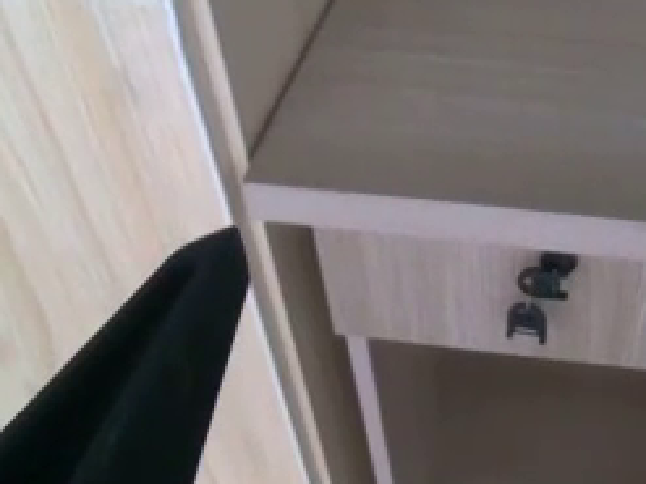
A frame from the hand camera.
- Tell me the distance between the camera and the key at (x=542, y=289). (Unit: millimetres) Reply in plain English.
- Close to 443 mm.
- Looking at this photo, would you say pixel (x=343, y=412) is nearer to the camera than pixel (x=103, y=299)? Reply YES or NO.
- NO
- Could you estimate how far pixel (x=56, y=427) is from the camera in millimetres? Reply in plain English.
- That's 97 mm.
